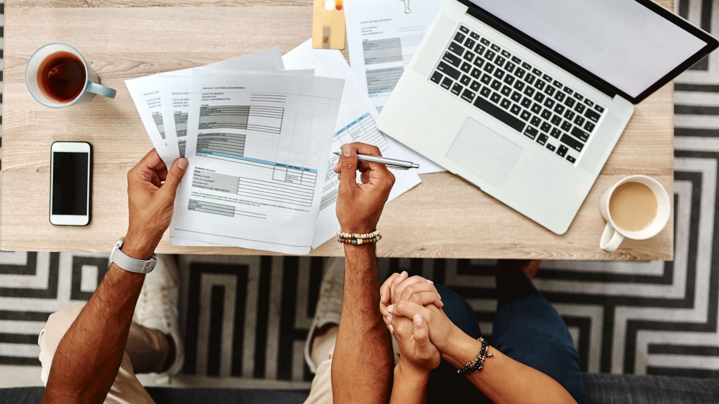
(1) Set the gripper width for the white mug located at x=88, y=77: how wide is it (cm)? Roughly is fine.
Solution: 9cm
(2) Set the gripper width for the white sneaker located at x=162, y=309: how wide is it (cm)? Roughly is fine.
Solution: 10cm
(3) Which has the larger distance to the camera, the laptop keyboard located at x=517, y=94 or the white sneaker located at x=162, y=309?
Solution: The white sneaker
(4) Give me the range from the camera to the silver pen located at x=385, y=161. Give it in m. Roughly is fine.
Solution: 0.77m
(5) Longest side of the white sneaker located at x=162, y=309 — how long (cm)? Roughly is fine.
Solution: 29cm
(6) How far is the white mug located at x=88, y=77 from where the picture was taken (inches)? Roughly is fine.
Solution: 31in
